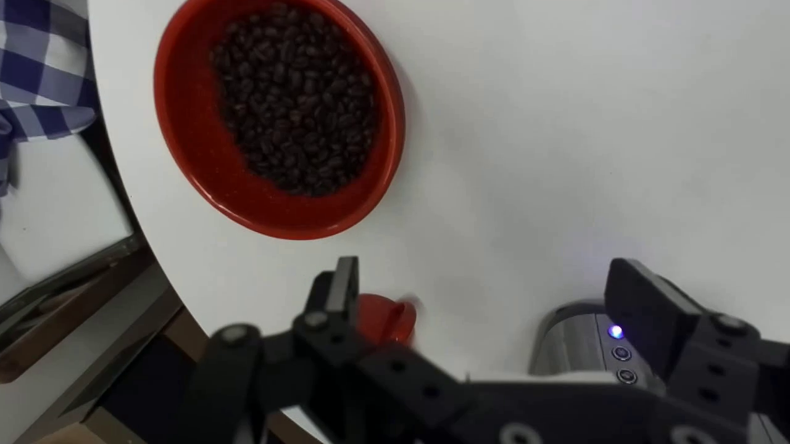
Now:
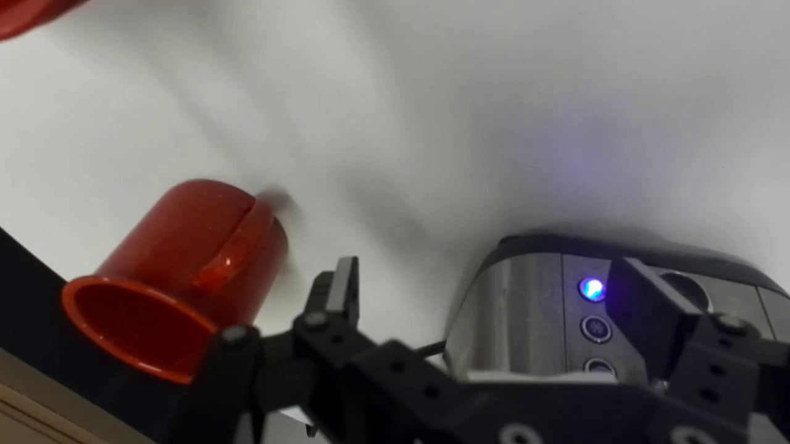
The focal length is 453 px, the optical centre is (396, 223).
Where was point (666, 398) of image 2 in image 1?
on the gripper
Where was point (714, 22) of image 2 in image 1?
[643, 190]
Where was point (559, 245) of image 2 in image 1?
[591, 310]
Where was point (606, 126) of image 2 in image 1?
[603, 241]
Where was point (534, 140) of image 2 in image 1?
[565, 252]
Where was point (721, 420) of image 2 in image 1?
on the gripper
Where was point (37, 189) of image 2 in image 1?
[248, 311]
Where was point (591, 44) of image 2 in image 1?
[585, 203]
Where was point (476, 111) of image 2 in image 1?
[530, 240]
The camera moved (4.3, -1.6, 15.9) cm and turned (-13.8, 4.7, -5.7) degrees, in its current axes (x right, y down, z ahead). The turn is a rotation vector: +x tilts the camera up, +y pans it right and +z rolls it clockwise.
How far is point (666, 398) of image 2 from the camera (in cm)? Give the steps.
In image 1: it moves with the camera, so can't triangulate
Depth ≈ 8.1 cm
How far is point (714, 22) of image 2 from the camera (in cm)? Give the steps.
In image 1: (643, 190)
Lens distortion: small
Without the rotation = (643, 190) rotated by (13.8, -4.7, 5.7) degrees = (613, 104)
Disparity in x = 613 - 714 = -101 px
Pixels from centre = 613 - 396 = 217 px
Depth = (focal length * move right - pixels from centre * move ahead) / disparity = (453 * 4.3 - 217 * 15.9) / (-101) = (1947.9 - 3450.3) / (-101) = -1502.4 / (-101) = 14.9 cm
